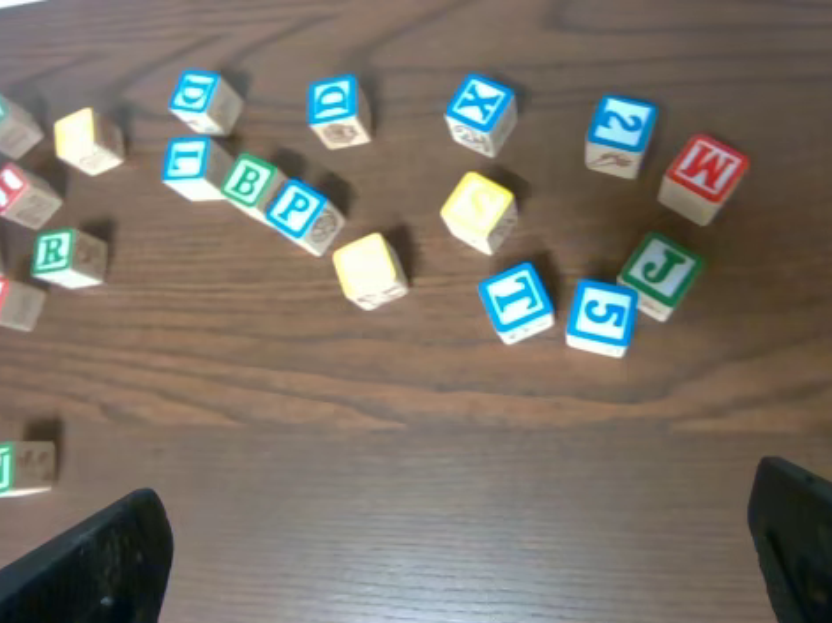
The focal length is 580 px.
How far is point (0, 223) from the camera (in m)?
0.428
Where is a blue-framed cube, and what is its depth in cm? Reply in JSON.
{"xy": [484, 105], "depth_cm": 32.4}
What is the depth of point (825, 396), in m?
0.279
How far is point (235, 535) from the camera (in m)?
0.328
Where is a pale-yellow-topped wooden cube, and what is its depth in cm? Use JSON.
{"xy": [479, 210], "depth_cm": 31.0}
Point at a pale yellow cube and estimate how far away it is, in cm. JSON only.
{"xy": [87, 135], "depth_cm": 38.9}
